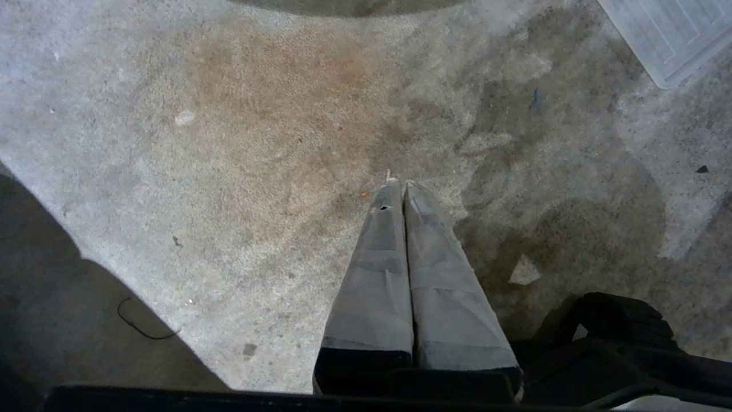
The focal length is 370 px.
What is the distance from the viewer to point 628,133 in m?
0.480

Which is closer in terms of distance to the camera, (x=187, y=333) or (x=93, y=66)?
(x=93, y=66)

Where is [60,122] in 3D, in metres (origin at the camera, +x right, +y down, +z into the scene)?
(-0.405, -0.124, 0.489)

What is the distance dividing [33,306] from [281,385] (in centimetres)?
38.5

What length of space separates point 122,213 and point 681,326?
82.2 centimetres

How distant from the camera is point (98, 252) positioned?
52.8 cm

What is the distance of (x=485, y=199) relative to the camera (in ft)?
1.648

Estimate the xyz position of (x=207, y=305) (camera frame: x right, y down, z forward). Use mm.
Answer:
(-231, 134, 542)

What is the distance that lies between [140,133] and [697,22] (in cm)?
72.1

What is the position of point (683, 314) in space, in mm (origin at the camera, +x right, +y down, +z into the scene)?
(464, 144, 534)

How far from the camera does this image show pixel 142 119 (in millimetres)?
486

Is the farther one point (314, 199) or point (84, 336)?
point (84, 336)

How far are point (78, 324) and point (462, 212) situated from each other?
1.936ft

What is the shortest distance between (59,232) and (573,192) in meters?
0.720

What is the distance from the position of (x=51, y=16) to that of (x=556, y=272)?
74.6 centimetres

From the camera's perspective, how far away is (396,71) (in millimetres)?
469

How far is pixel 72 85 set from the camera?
1.570 feet

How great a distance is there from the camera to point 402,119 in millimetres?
481

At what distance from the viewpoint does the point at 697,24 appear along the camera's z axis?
1.477 ft

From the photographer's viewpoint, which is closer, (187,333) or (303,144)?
(303,144)

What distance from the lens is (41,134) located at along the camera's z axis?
0.493 metres
